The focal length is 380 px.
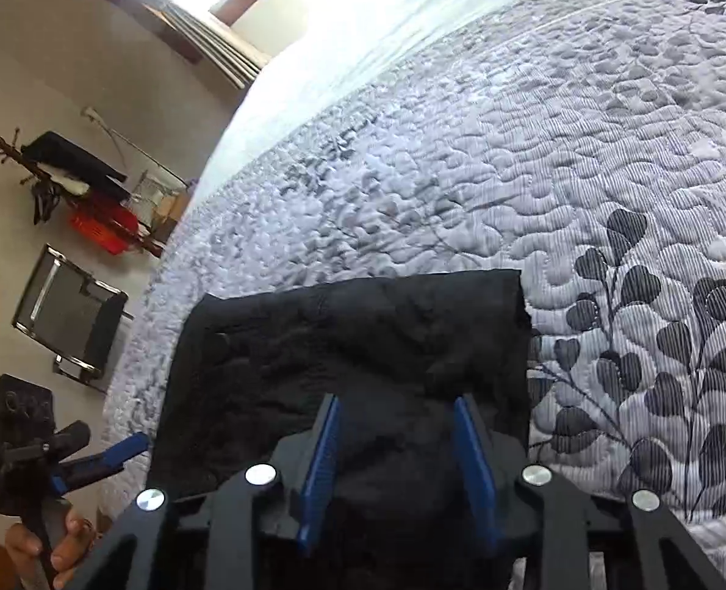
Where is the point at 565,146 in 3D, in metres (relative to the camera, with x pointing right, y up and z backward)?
(0.153, 0.117, -0.241)

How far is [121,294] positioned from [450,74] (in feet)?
6.229

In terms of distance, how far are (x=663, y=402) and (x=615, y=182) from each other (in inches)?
5.80

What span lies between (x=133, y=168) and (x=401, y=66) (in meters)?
2.465

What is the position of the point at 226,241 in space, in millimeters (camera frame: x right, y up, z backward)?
(-244, 97, -632)

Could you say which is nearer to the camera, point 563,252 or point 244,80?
point 563,252

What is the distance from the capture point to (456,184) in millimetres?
304

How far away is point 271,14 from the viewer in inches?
61.52

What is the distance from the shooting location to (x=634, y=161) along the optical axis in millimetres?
193

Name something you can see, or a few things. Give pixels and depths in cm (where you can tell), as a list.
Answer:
- grey quilted bedspread (669, 171): 17.1 cm
- coat stand (39, 171)
- chair (69, 316)

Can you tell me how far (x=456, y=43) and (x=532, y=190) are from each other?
1.309 feet

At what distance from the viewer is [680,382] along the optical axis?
0.126 meters

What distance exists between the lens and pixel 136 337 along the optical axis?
0.782 m

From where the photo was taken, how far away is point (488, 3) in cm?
49.0

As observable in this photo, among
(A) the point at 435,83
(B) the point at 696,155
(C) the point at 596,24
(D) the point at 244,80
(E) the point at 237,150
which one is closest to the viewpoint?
(B) the point at 696,155

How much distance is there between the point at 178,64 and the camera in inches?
71.87

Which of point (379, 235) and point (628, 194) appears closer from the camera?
point (628, 194)

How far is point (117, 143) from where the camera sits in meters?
2.117
